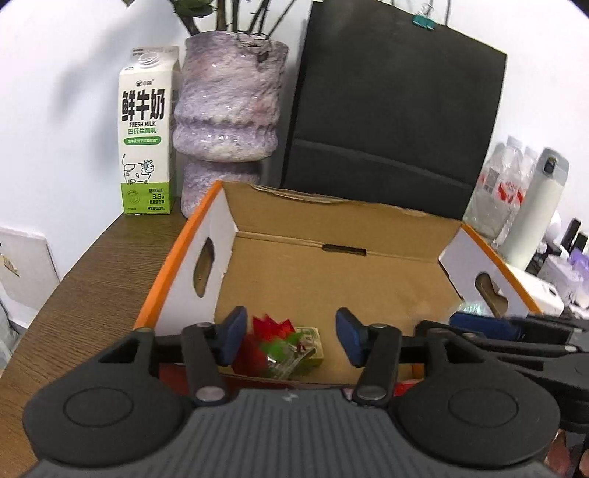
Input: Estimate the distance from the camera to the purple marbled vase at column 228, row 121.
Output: ~26.3 cm.
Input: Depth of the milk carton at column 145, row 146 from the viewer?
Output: ~29.8 cm.
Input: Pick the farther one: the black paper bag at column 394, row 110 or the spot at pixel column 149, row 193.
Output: The spot at pixel column 149, row 193.
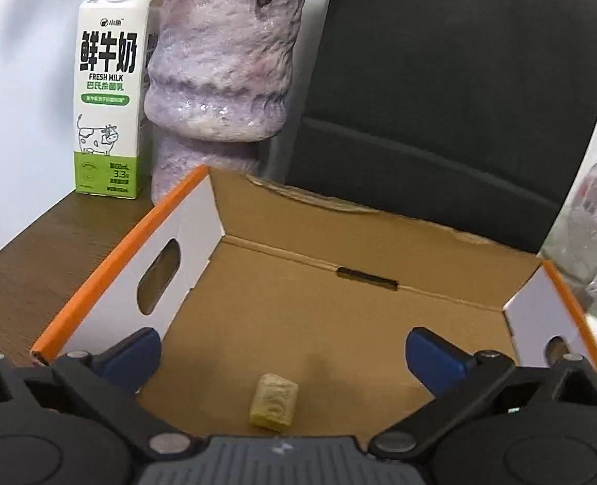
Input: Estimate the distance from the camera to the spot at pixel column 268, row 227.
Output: ~32.9 cm.
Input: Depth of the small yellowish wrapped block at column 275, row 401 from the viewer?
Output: ~20.5 cm.
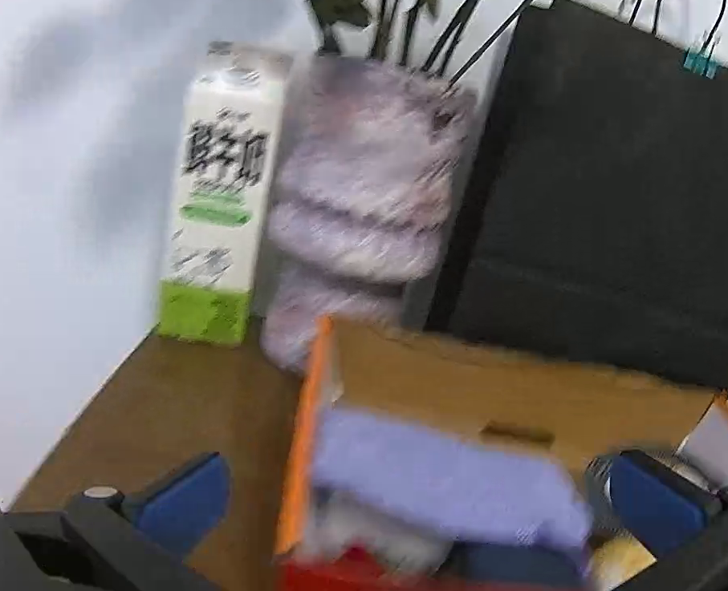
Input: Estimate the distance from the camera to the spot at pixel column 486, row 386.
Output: ~43.2 cm.
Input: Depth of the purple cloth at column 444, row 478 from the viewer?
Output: ~29.2 cm.
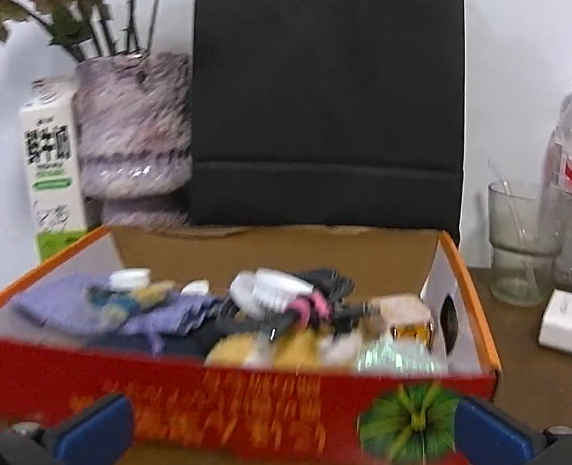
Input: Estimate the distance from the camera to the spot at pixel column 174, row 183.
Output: ~49.4 cm.
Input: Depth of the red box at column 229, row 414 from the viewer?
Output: ~24.5 cm.
